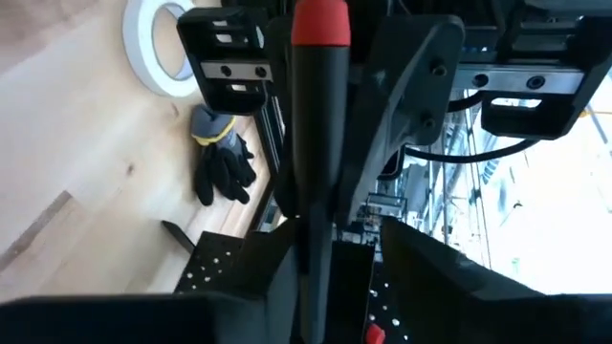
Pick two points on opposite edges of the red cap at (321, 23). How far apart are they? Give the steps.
Physical size ≈ 1.3 cm
Edge pixels: (293, 23), (349, 23)
Size in the image = 349 − 293 = 56 px
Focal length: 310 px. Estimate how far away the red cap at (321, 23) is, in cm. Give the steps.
Distance from the camera = focal length × physical size / size in the image = 310 × 1.3 / 56 = 7.2 cm
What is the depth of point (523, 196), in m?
3.20
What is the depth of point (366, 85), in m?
0.10
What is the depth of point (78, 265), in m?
0.28
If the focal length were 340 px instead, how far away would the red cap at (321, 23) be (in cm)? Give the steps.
Distance from the camera = focal length × physical size / size in the image = 340 × 1.3 / 56 = 7.9 cm
